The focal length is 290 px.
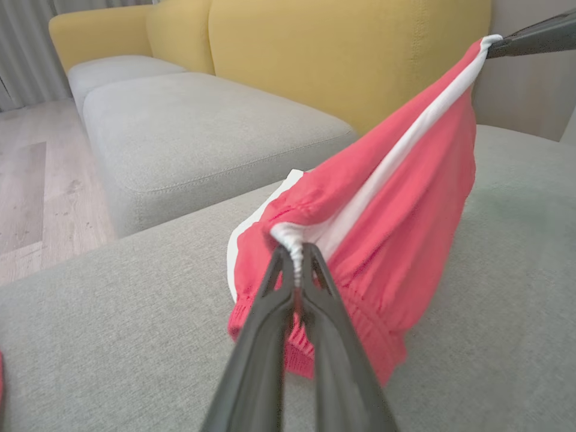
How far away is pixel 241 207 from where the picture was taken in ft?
1.20

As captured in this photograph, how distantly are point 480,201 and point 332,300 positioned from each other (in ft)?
1.07

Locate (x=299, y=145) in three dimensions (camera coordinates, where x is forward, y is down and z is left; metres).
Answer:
(0.628, -0.149, -0.025)

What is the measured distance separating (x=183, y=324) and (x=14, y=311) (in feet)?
0.54

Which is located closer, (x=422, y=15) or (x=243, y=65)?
(x=422, y=15)

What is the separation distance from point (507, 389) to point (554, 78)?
31.89 inches

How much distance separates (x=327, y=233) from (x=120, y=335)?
7.48 inches

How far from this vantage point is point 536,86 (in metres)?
0.69

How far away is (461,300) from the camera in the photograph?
0.22 metres

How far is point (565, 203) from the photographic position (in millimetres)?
324

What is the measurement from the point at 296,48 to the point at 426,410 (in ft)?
3.17

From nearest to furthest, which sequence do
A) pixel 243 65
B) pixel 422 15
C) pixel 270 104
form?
pixel 422 15
pixel 270 104
pixel 243 65

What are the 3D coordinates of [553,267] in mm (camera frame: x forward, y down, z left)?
(242, 45, -234)

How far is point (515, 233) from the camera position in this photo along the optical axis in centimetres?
27.9

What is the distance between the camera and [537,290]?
22.3 cm

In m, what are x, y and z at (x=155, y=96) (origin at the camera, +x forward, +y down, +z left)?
(0.925, -0.369, 0.411)

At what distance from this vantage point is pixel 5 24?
2.40 metres

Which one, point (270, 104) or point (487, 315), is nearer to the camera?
point (487, 315)

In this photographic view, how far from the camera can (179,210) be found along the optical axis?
514mm

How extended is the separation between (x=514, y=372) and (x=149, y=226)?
1.686 feet

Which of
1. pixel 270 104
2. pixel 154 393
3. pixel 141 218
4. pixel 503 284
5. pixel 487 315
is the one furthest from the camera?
pixel 270 104

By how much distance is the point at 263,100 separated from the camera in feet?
2.79

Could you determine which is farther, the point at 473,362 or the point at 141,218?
the point at 141,218
